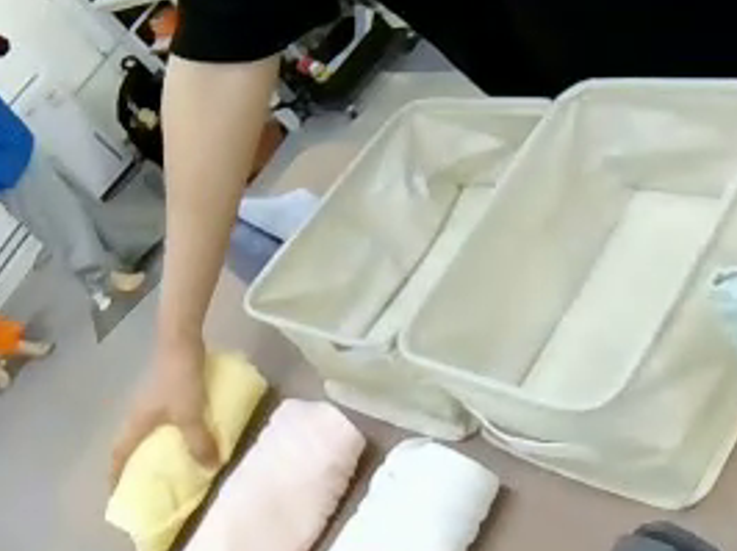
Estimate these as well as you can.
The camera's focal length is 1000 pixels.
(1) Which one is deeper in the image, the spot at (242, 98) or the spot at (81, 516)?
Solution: the spot at (81, 516)
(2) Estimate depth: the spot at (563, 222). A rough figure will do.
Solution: 833mm
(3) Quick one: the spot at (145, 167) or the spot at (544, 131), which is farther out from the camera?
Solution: the spot at (145, 167)
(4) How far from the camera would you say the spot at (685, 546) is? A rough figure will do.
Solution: 566mm
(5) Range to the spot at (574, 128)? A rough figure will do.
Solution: 820mm
